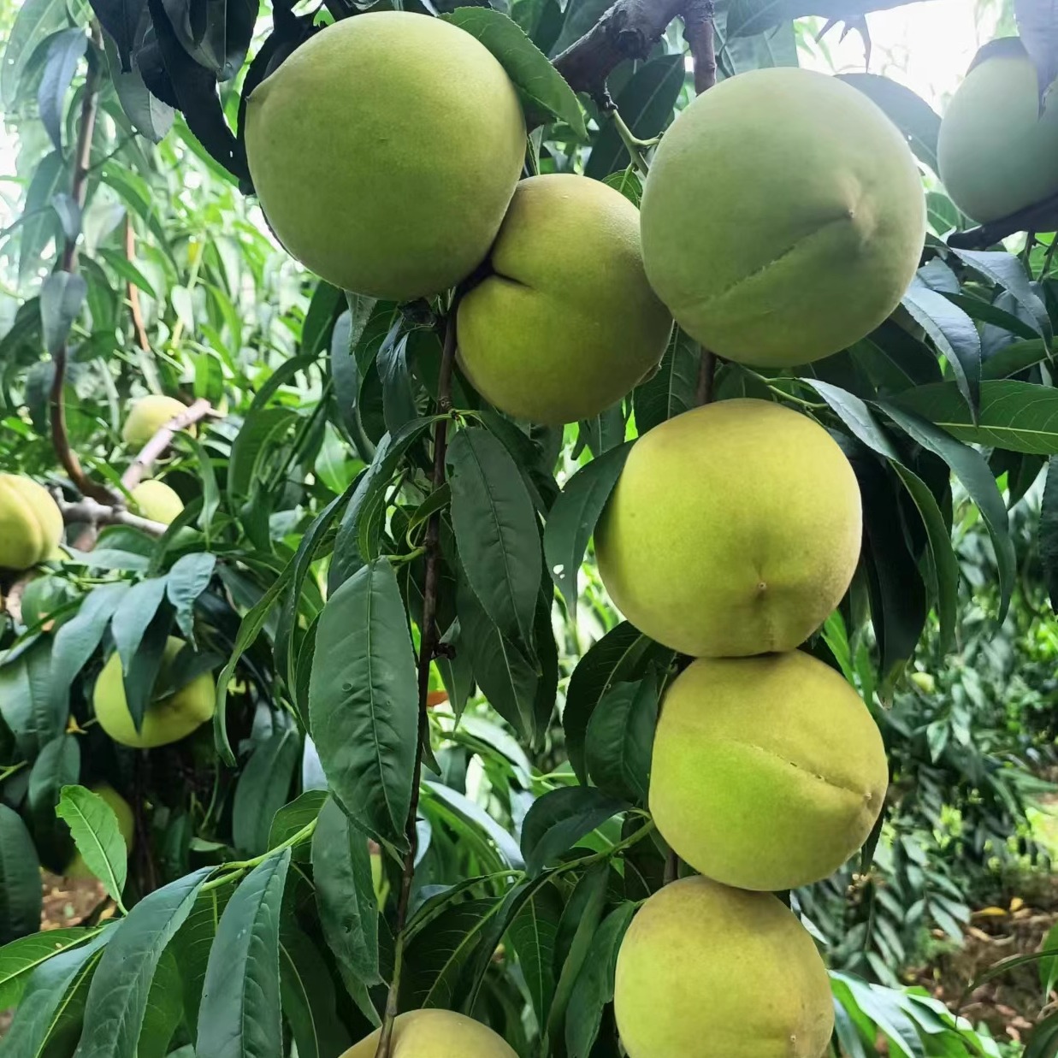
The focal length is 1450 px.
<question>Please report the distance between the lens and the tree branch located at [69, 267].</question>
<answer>The camera is 908 mm from the tree branch located at [69, 267].</answer>
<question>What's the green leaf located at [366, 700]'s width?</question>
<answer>Just about 33 mm.</answer>
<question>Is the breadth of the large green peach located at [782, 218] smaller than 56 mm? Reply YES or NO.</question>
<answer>NO</answer>
